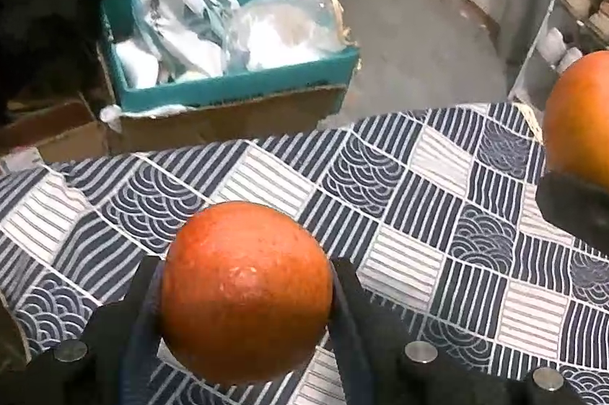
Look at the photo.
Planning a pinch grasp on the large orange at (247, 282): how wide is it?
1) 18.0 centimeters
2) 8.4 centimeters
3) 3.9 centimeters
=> 3) 3.9 centimeters
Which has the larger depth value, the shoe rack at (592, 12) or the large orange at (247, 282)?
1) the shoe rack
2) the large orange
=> 1) the shoe rack
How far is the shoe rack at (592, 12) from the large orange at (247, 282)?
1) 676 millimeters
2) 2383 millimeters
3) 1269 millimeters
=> 3) 1269 millimeters
